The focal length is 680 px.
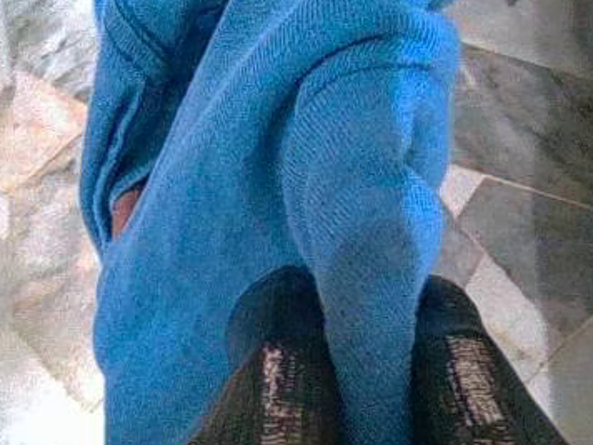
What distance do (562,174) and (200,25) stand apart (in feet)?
3.083

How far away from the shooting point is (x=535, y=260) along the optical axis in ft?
3.002

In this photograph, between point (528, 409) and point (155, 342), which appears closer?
point (528, 409)

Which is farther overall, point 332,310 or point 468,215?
point 468,215

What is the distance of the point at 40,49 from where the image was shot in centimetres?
110.0

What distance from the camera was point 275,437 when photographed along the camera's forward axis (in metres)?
0.060

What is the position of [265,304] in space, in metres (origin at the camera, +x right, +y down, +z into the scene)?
(-0.004, 0.010, 0.080)

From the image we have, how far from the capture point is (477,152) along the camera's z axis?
1024 millimetres

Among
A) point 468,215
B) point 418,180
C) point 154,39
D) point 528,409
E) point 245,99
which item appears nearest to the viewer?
point 528,409

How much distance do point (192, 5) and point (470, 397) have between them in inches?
4.97

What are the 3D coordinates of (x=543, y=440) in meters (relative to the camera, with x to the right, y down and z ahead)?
(0.023, 0.020, 0.061)

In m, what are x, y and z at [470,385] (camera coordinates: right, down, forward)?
(0.017, 0.016, 0.064)

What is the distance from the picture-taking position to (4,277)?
86.5 centimetres

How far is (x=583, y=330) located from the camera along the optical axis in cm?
85.9

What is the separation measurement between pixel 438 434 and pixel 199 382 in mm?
67

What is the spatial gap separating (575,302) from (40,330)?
2.255 feet

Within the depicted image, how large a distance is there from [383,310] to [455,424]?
0.052 feet

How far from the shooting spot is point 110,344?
0.142m

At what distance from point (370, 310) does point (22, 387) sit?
2.661 ft

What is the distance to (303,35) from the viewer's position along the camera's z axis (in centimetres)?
10.6

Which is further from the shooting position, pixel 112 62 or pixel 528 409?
pixel 112 62

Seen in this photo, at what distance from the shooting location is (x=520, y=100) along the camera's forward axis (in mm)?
1096

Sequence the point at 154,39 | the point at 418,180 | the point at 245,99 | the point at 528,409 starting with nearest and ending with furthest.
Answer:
the point at 528,409, the point at 418,180, the point at 245,99, the point at 154,39
